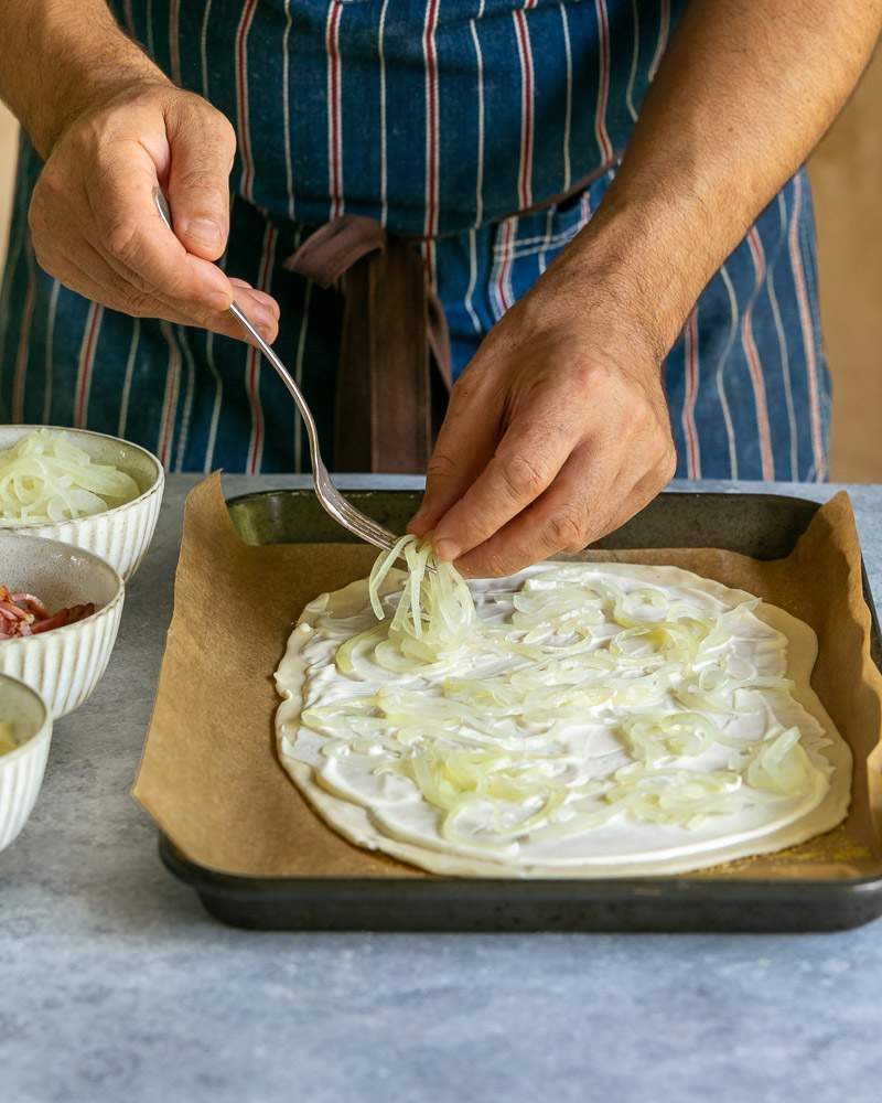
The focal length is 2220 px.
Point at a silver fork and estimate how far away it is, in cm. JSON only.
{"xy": [312, 432], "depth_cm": 89.4}
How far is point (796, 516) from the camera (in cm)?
96.0
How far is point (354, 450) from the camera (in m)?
1.061
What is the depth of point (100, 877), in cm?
74.8
